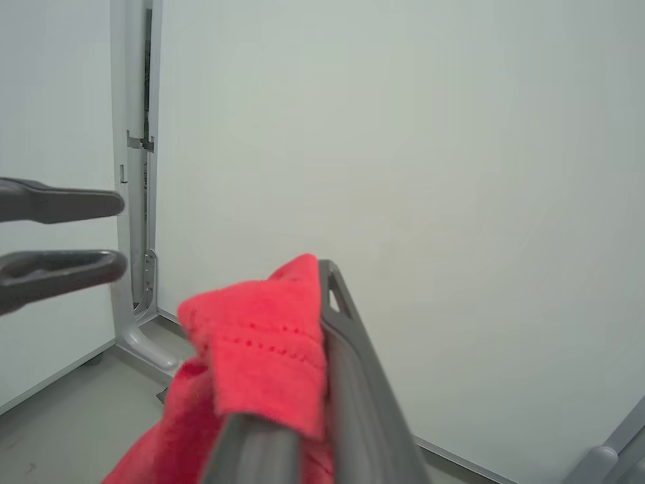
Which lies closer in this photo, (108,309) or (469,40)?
(469,40)

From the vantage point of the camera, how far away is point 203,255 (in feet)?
2.37

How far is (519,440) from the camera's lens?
0.59m

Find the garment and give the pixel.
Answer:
[267, 339]

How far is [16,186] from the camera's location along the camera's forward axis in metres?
0.12

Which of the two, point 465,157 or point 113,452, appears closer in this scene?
point 465,157

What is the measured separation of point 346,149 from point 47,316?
593mm

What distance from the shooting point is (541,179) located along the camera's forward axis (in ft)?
1.54

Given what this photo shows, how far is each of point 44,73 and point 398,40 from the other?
497 mm

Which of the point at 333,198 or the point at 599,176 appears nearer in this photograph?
the point at 599,176

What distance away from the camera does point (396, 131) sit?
509mm

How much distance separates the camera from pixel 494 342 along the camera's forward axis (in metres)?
0.56

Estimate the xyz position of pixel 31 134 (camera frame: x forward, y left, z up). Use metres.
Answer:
(0.431, 0.411, 0.152)

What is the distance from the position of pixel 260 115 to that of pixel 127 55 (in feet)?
0.82

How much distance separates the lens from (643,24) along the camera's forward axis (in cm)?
37.6

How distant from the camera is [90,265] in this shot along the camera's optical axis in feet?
0.36

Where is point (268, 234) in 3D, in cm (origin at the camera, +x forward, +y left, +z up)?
(65.0, 10.7, 1.4)

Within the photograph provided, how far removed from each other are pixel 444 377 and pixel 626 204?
38.5cm
